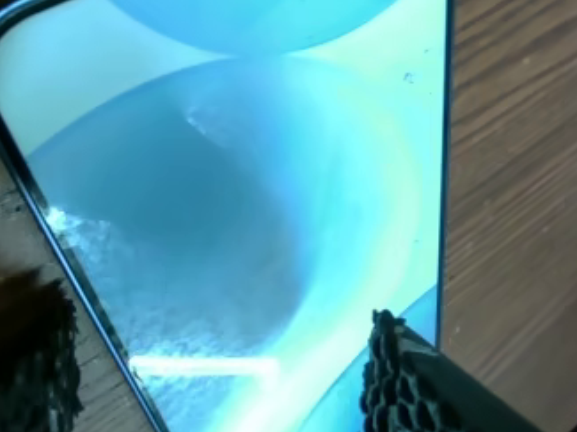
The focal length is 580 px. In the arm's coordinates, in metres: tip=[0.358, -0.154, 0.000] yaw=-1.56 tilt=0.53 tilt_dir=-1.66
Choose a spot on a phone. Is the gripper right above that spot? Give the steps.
Phone: pixel (206, 79)
Going straight down, the gripper lands at: (192, 310)
Error right in the image ≈ 0.003 m
Error up in the image ≈ 0.044 m
Image right, in the arm's axes = (cos(yaw), sin(yaw)) = (cos(-1.56), sin(-1.56)) = (0.011, -1.000)
Image up, in the arm's axes = (-sin(yaw), cos(yaw)) = (1.000, 0.011)
Move = error right × image right + error up × image up = 0.003 × (0.011, -1.000) + 0.044 × (1.000, 0.011) = (0.044, -0.003) m
Target = tip + move = (0.358, -0.154) + (0.044, -0.003) = (0.402, -0.157) m
Distance to move = √(0.044² + (-0.003)²) = 0.044 m
Lined up (within 0.02 m)? 0.044 ≥ 0.02, so no
